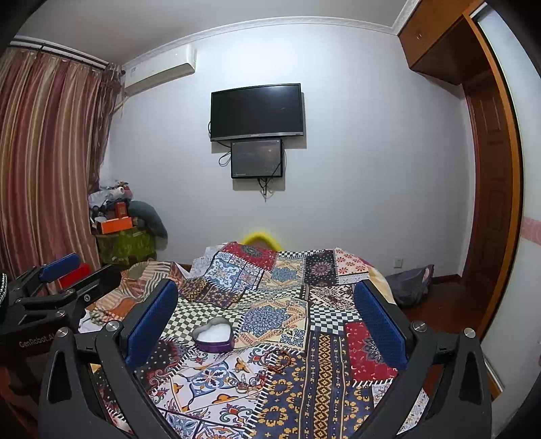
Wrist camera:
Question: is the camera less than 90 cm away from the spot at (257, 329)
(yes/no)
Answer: Yes

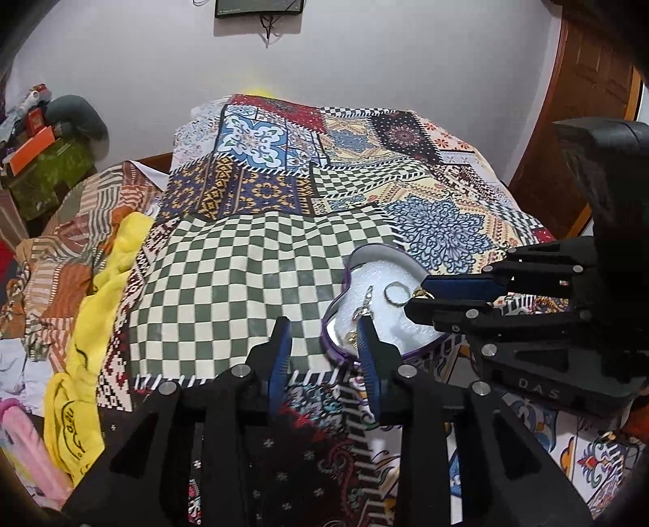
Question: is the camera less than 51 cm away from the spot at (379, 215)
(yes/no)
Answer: Yes

